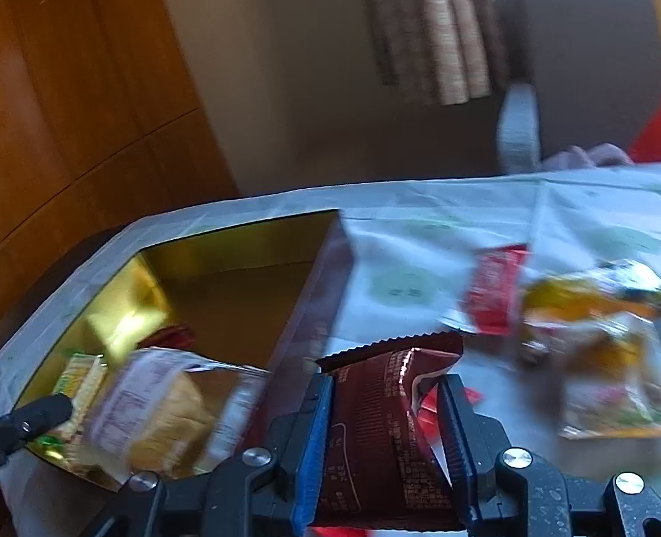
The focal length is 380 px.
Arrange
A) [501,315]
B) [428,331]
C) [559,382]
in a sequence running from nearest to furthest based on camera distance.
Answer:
[559,382]
[501,315]
[428,331]

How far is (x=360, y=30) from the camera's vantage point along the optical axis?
1170 millimetres

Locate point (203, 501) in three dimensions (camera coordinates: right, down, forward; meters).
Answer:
(-0.027, 0.046, 0.064)

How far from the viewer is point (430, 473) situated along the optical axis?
0.265 feet

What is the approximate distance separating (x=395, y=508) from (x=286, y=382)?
0.13 metres

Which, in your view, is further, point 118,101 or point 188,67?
point 188,67

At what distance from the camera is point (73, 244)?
122.7 cm

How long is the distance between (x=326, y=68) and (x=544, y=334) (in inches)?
55.74

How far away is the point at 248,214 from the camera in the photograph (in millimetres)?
548

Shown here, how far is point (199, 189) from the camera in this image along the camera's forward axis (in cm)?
177.2

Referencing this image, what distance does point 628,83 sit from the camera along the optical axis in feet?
2.12

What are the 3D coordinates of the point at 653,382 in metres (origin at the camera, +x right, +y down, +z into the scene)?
(0.156, 0.055, 0.131)

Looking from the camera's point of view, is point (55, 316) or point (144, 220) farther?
point (144, 220)

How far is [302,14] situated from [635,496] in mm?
1576

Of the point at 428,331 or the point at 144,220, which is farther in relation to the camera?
the point at 144,220

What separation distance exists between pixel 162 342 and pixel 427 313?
0.719 feet

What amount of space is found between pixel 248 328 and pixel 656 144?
2.204 feet

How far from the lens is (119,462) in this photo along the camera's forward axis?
6.92 inches

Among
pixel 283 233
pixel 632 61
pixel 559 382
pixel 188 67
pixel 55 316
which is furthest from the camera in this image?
pixel 188 67

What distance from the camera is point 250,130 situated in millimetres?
1707

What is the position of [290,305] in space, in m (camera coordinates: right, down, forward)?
(-0.034, 0.031, 0.325)

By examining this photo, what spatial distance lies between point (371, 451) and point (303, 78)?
1.55 meters

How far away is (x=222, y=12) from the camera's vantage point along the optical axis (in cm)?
137.2
